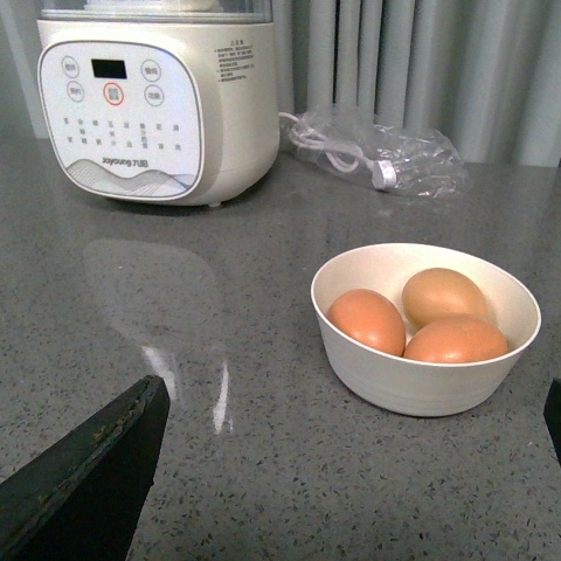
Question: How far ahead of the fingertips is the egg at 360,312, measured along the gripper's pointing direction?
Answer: About 12.8 centimetres

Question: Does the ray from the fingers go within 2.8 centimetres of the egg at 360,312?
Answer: No

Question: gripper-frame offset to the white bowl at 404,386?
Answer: Right: 3.5 centimetres / down: 7.7 centimetres / forward: 8.6 centimetres

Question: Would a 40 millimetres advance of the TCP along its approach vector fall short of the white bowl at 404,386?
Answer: Yes

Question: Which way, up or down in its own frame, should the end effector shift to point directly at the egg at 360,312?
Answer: Down

